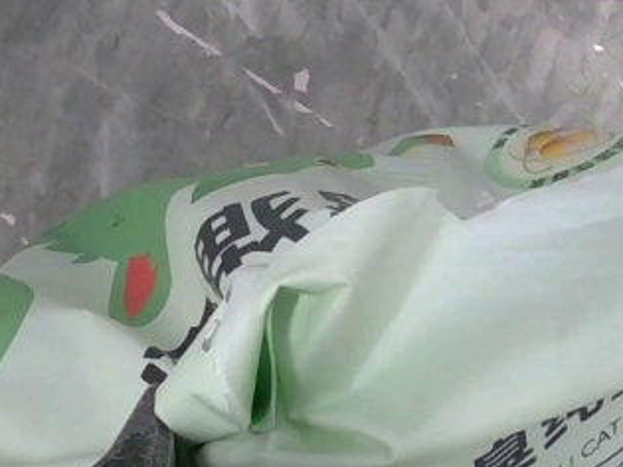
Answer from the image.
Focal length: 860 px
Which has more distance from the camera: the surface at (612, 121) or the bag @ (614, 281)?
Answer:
surface at (612, 121)
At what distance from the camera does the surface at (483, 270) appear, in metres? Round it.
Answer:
0.12
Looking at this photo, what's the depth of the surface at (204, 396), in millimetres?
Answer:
110
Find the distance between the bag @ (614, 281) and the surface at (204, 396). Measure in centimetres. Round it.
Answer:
6
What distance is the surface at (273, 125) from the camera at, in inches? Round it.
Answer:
13
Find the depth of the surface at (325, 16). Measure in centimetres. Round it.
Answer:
35
